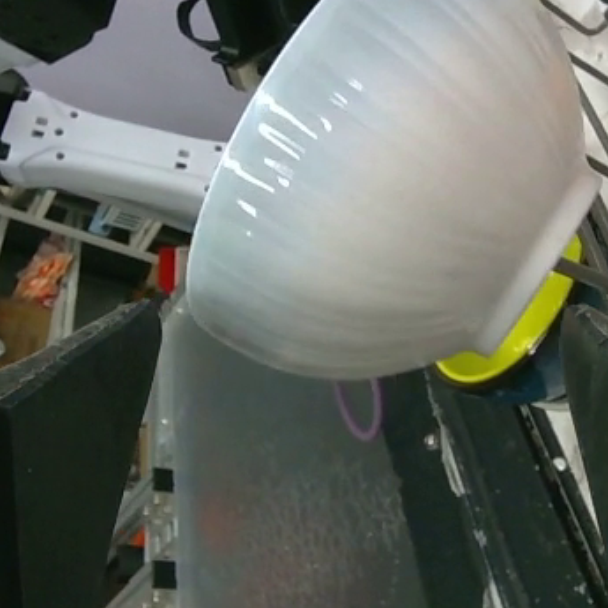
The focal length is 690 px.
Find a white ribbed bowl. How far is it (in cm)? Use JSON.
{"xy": [402, 189], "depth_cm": 13.1}
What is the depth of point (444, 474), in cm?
49.9
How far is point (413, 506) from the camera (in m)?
0.51
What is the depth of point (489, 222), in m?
0.14
